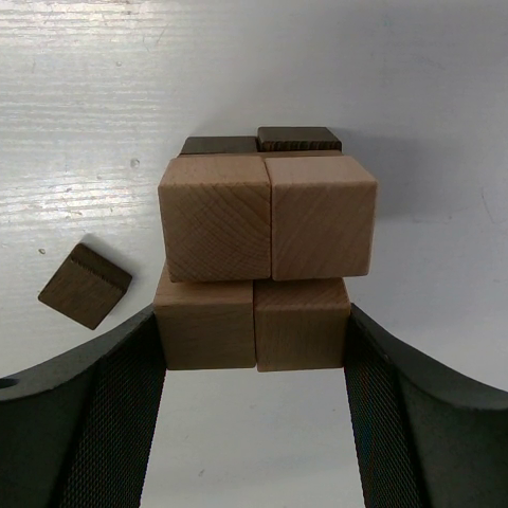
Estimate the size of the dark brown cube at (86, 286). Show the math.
Actual span ~ 3.2 cm
Opposite edges: (68, 316), (104, 259)
Span in pixels = sqrt((104 - 68)**2 + (316 - 259)**2) = 67 px
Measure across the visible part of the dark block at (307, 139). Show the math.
Actual span ~ 2.9 cm
Opposite edges: (258, 139), (338, 139)
Span in pixels = 338 - 258 = 80 px
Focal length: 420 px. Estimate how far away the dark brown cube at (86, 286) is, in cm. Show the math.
Distance from the camera = focal length * actual span / span in pixels = 420 * 3.2 / 67 = 20.1 cm
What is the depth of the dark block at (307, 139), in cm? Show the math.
Distance from the camera = focal length * actual span / span in pixels = 420 * 2.9 / 80 = 15.2 cm
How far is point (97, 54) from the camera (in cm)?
15.6
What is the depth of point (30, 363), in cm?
22.1
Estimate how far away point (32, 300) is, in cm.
20.3
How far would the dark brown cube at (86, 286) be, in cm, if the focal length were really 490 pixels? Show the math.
Distance from the camera = focal length * actual span / span in pixels = 490 * 3.2 / 67 = 23.4 cm
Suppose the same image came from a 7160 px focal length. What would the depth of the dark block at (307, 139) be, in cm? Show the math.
Distance from the camera = focal length * actual span / span in pixels = 7160 * 2.9 / 80 = 259.6 cm
